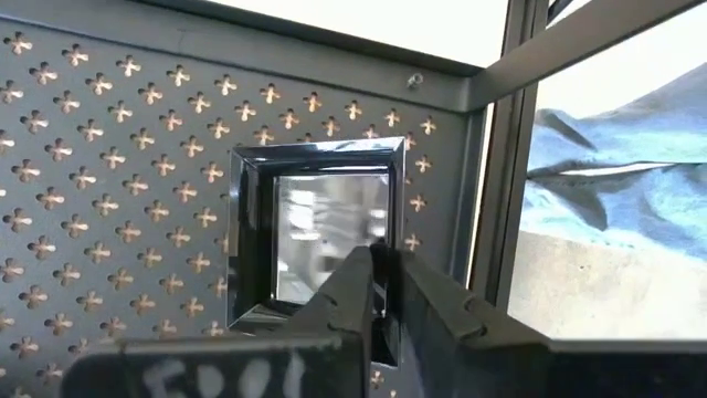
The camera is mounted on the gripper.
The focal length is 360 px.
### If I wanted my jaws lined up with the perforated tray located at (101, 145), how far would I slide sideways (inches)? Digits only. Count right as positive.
-3.8

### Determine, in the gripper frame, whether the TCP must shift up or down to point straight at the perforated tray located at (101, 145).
up

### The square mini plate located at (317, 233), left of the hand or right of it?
left

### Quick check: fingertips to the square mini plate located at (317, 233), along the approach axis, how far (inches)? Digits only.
0.6

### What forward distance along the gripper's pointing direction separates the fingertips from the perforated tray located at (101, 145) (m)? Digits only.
0.022

